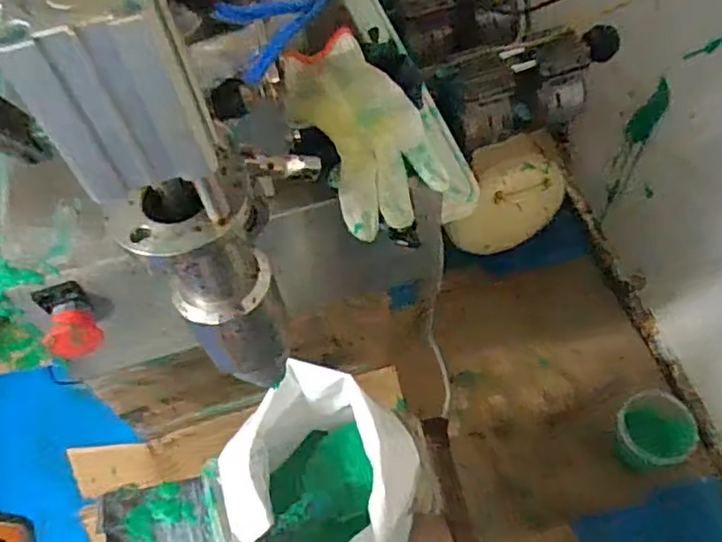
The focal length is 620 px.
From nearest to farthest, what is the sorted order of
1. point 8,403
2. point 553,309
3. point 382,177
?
1. point 382,177
2. point 8,403
3. point 553,309

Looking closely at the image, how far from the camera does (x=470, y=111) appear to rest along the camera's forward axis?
1142 millimetres

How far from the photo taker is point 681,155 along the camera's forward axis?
1.18 m

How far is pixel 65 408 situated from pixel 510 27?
126.2 cm

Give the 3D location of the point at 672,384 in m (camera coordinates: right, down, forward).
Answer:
(0.672, 0.244, 1.327)

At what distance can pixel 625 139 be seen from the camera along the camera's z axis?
1.34 metres

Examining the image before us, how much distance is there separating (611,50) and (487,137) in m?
0.26

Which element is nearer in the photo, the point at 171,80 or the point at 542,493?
the point at 171,80

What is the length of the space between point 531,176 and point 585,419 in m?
0.53

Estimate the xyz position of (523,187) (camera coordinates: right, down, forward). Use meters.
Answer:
(0.341, -0.174, 1.302)

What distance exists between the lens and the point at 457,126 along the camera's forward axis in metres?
1.15

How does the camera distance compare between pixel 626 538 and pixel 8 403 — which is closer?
pixel 626 538

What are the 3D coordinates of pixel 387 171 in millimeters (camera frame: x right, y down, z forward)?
(19, -74, 458)

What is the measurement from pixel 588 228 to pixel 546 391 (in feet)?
1.55

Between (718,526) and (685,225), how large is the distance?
0.56 m

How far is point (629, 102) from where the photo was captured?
4.253 ft

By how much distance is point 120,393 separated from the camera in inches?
37.79

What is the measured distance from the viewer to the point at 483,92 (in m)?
1.14

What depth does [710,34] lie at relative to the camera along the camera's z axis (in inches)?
40.93

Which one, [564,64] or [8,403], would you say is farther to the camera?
[8,403]

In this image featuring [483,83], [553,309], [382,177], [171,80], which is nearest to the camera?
[171,80]

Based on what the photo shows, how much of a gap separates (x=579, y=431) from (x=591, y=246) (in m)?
0.49

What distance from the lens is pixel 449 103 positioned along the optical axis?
3.701 feet
